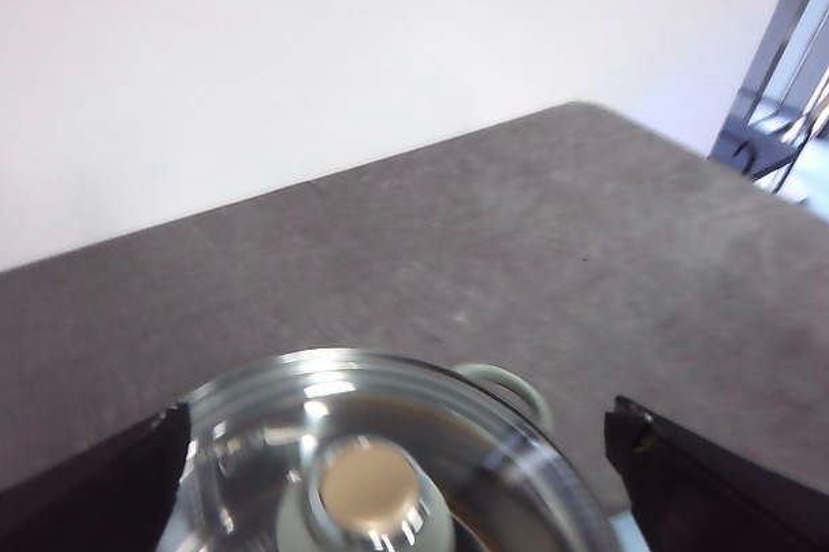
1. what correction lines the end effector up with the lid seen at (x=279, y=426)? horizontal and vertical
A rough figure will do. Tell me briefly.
That's 3 inches left and 5 inches down.
